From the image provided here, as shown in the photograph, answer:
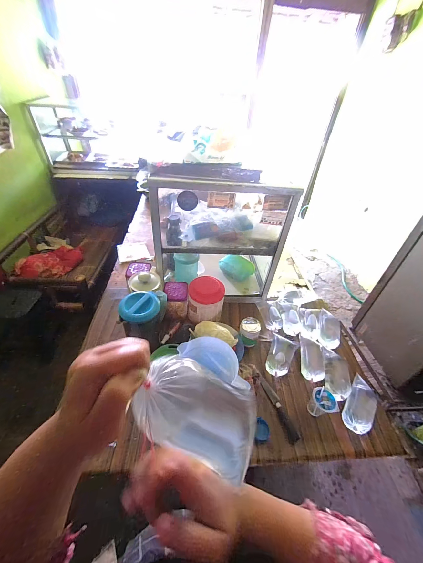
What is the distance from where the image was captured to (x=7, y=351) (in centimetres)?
147.4

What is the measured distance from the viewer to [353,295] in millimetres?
2449

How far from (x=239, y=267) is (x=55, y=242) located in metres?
1.807

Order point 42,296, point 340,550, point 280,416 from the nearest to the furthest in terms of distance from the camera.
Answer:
point 340,550 < point 280,416 < point 42,296

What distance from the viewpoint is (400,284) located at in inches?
55.98

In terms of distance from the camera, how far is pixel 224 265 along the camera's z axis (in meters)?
1.154

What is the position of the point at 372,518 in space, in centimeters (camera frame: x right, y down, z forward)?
(71.4, 105.5, 102.3)

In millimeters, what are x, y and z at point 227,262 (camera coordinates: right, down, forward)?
(78, -96, 1146)

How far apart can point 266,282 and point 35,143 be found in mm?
2407

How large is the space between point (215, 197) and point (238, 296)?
0.487 m

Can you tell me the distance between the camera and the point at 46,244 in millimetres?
2017

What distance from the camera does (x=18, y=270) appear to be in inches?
65.03

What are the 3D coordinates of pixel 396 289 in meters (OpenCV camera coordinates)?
(1.164, 0.048, 1.447)

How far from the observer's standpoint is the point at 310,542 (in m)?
0.260

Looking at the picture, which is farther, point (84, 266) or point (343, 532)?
point (84, 266)

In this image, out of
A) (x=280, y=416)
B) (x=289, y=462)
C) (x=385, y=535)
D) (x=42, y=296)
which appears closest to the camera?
(x=289, y=462)

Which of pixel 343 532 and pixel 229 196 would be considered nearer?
pixel 343 532

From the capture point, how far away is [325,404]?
0.704 m

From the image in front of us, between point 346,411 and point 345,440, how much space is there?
3.38 inches

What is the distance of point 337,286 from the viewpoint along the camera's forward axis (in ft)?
8.283

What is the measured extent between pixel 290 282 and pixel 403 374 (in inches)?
39.79

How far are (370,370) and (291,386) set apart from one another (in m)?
1.081

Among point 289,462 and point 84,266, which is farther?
point 84,266
